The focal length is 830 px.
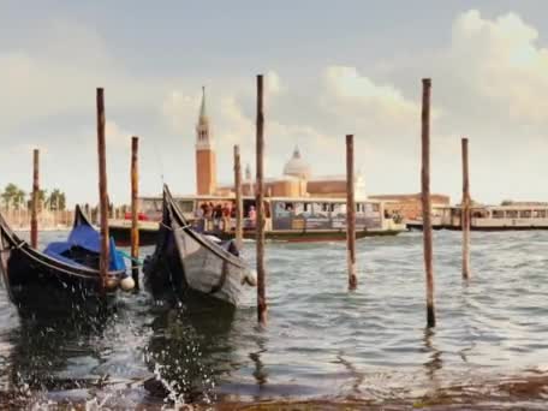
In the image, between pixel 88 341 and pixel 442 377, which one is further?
pixel 88 341

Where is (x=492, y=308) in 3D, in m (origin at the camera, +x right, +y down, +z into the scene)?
(3.42, 1.61, 13.12)

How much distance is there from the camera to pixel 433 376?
7766mm

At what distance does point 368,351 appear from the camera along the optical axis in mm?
9301

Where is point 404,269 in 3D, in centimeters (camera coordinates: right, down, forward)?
(332, 164, 2122)

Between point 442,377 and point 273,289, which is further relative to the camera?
point 273,289

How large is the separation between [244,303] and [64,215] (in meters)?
67.3

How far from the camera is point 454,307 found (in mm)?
13182

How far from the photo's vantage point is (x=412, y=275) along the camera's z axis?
63.6 ft

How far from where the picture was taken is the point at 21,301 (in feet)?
36.4

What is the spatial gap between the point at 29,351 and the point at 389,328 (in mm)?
4633

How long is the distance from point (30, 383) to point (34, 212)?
741 cm

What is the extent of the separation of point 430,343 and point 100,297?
4.39m

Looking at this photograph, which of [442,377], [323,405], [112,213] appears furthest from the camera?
[112,213]

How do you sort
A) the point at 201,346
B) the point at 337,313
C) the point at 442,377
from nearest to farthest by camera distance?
the point at 442,377
the point at 201,346
the point at 337,313

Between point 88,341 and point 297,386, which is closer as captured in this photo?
point 297,386

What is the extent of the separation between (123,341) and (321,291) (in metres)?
6.71

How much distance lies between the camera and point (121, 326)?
11.2 metres

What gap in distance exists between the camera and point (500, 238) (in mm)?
41587

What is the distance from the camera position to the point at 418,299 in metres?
14.3

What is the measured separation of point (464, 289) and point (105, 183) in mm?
8331

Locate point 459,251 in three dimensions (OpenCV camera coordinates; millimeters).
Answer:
(6661, 1662, 29968)

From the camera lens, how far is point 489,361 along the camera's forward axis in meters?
8.57
